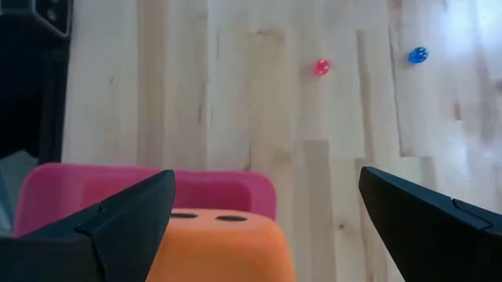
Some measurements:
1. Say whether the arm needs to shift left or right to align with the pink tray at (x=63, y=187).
left
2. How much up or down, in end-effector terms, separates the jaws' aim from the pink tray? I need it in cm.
4.6 cm down
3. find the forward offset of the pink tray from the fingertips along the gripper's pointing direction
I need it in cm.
7.0 cm
